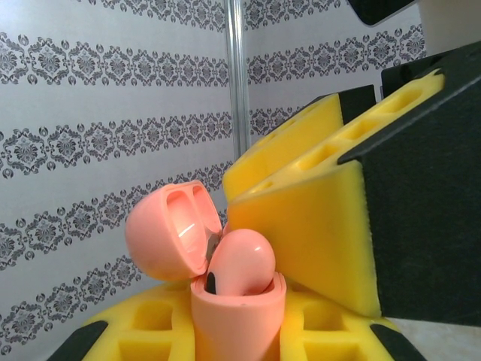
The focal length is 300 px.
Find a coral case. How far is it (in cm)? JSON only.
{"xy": [239, 323], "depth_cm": 5.7}
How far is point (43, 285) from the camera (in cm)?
48.8
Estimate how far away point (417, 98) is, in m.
0.070
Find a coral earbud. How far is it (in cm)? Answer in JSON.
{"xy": [242, 259], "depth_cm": 6.4}
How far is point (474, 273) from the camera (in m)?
0.060
